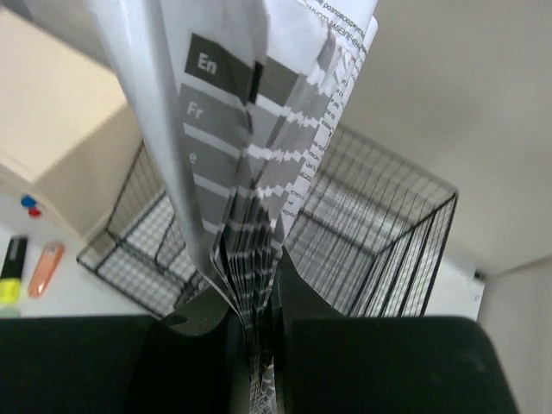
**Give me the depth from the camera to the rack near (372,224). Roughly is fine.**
It's roughly 67 cm from the lens.

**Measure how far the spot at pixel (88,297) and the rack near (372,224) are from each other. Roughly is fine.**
Roughly 51 cm in a straight line.

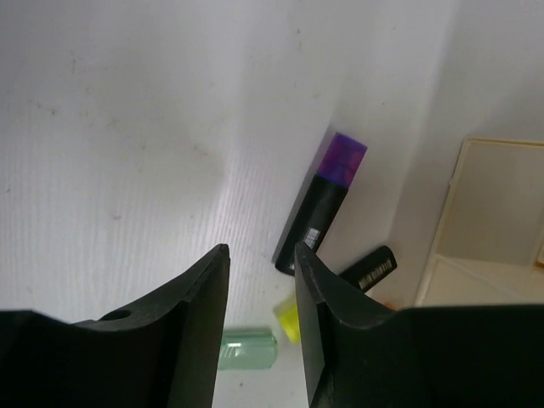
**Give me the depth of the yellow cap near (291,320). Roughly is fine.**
It's roughly 25 cm from the lens.

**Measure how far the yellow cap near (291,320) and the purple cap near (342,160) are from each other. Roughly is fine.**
Roughly 12 cm in a straight line.

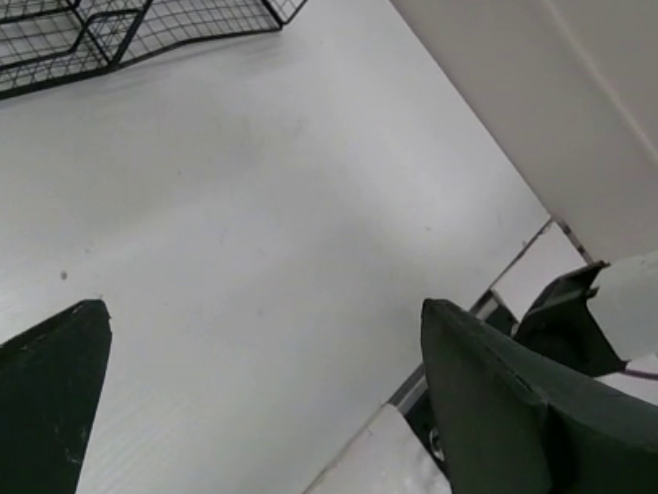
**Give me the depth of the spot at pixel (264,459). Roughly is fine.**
It's roughly 41 cm from the lens.

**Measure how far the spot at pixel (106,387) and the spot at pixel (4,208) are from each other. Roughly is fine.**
Roughly 13 cm in a straight line.

